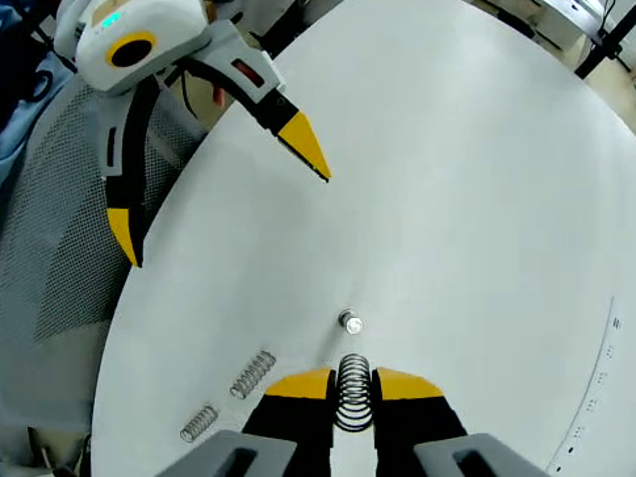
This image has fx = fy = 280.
* **range to the spot at column 249, row 84:** 14.7 centimeters
* **the spot at column 398, row 132 depth (from camera):** 26.8 centimeters
* **farther one between the spot at column 434, row 323 and the spot at column 383, row 158:** the spot at column 383, row 158
